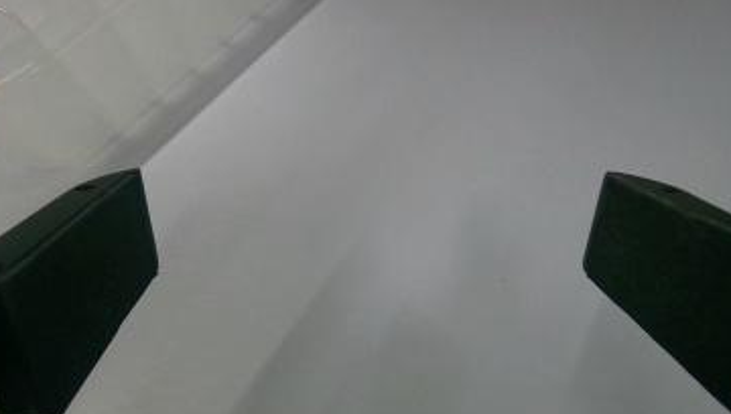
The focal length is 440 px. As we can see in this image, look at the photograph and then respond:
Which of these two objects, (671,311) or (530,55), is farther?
(530,55)

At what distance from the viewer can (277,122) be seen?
19.0 centimetres

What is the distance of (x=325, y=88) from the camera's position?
20.0cm

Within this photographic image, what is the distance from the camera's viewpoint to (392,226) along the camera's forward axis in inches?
6.19

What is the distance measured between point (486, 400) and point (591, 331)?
0.038 meters

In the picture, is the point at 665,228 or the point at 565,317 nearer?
the point at 665,228

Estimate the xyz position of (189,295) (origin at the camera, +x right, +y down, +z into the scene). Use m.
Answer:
(-0.060, 0.030, 0.147)

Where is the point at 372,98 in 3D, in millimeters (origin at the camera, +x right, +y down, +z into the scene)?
(3, -48, 194)

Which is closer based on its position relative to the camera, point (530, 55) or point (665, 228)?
point (665, 228)

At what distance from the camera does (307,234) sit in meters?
0.158

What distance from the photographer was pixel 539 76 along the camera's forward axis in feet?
0.640

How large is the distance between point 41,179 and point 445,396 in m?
0.184

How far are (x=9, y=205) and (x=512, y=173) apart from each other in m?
0.205

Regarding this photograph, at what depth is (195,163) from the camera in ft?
0.592

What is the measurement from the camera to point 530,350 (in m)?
0.131

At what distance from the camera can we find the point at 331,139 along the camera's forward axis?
0.183 metres

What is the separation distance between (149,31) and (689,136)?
0.217 metres
